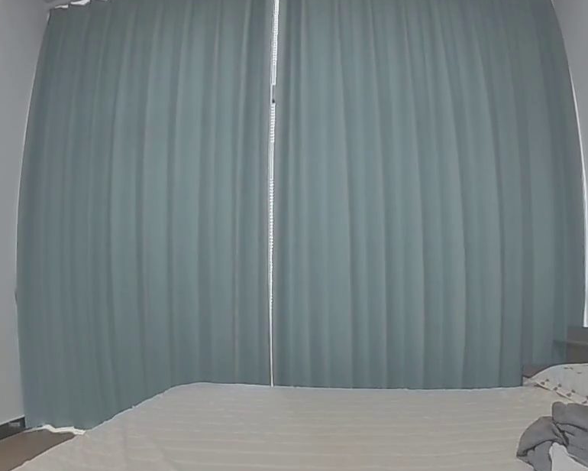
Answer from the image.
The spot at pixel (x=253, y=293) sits 202 cm from the camera.
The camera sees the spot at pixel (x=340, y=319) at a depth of 195 cm.
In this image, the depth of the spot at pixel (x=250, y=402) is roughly 134 cm.
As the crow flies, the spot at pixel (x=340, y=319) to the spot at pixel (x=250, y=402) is 74 cm.
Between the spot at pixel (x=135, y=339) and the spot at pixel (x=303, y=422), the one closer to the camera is the spot at pixel (x=303, y=422).
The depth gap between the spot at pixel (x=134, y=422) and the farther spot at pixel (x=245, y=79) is 120 cm.
